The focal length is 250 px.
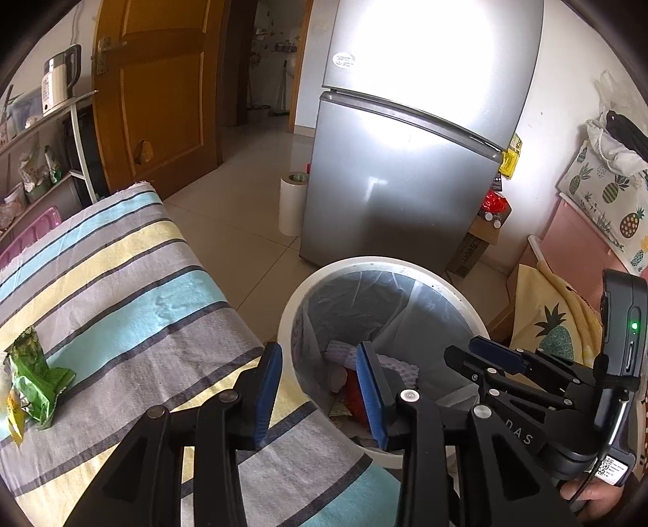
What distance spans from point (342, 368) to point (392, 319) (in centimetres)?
10.9

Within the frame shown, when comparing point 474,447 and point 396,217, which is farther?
point 396,217

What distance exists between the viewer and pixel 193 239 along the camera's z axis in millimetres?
968

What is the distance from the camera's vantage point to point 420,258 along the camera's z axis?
2.320 ft

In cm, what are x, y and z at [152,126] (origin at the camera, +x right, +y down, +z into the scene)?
(-82.4, -77.1, 82.5)

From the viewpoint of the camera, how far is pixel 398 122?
0.471 m

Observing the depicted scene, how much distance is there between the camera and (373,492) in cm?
10.8

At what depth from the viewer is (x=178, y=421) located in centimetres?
6.6

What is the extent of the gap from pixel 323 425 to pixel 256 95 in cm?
343.2

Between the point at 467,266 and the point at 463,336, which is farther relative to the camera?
the point at 467,266

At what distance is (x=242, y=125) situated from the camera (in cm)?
230.1

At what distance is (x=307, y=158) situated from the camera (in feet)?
5.716

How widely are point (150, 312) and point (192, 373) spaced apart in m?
0.067

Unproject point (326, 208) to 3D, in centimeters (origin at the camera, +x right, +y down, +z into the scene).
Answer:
(1.5, -22.6, 73.0)

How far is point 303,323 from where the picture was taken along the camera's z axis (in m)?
0.273

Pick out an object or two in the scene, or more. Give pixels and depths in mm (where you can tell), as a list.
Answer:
- green wrapper (35,377)
- white bin (458,302): 283 mm

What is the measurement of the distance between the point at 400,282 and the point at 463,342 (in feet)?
0.388

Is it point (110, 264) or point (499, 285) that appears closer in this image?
point (110, 264)
